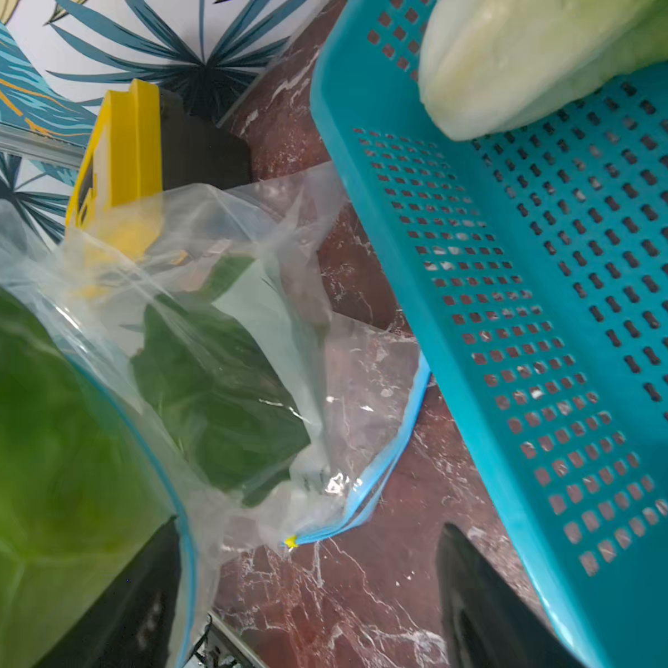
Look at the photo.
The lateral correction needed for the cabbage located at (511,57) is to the right.
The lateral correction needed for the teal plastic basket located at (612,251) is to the right.
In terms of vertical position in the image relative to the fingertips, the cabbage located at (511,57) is further up.
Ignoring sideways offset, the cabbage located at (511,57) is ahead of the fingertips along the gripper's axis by 0.165m.
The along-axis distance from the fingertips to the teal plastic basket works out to 0.147m.
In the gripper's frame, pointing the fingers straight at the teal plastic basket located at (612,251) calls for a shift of 0.173m right and 0.029m up.
